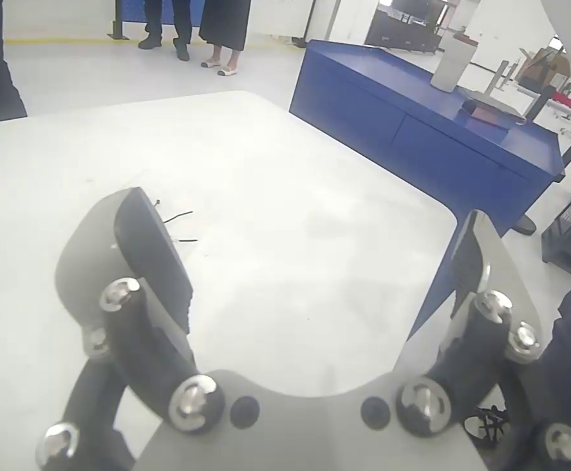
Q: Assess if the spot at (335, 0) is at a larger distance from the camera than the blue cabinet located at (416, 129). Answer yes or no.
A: Yes.
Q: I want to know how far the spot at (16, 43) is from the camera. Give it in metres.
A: About 2.173 m.
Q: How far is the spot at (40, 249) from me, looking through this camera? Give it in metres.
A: About 0.319 m.
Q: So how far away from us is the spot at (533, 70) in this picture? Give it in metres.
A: About 2.202 m.
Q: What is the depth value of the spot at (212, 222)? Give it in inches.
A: About 16.0 in.
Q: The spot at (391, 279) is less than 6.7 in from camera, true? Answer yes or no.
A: No.
